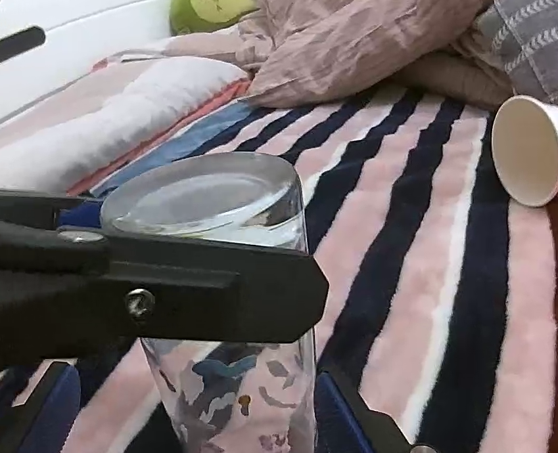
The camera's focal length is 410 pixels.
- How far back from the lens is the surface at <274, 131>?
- Roughly 20.2 in from the viewpoint.
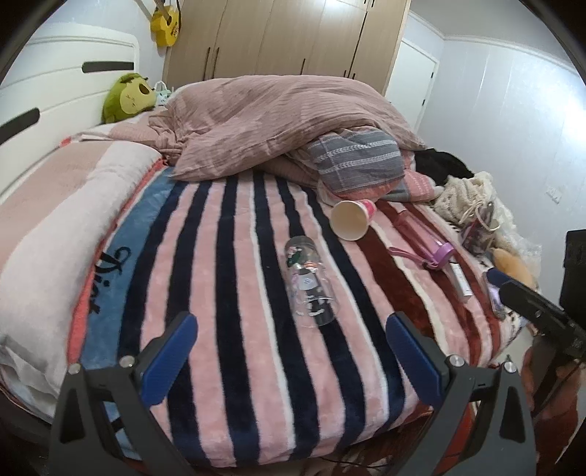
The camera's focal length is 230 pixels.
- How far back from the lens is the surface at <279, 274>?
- Roughly 14.0 in from the viewpoint.
